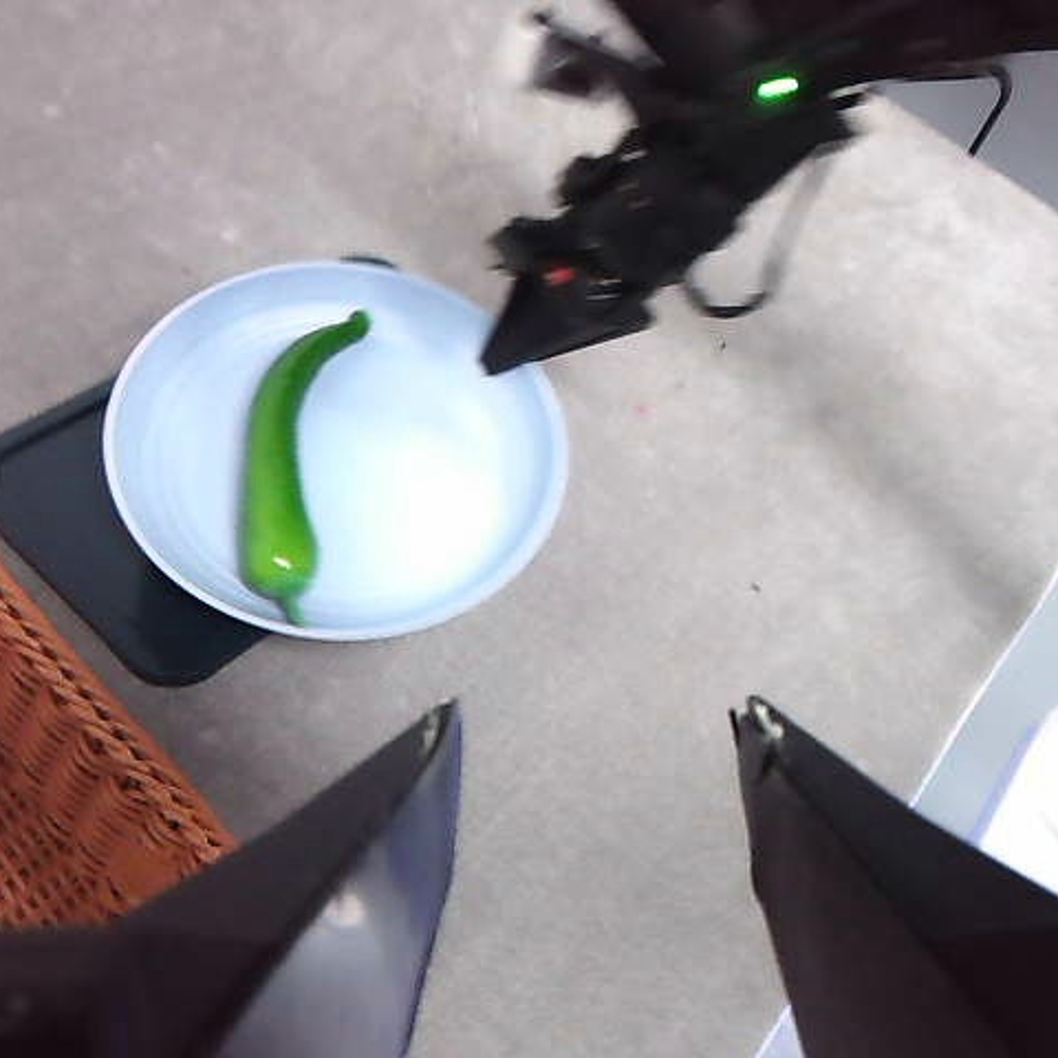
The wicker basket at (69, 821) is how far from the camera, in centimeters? 38.4 centimeters
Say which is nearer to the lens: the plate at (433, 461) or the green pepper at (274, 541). the green pepper
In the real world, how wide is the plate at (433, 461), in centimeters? 22.2 centimeters
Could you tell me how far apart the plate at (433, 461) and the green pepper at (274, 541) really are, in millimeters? 107 millimeters
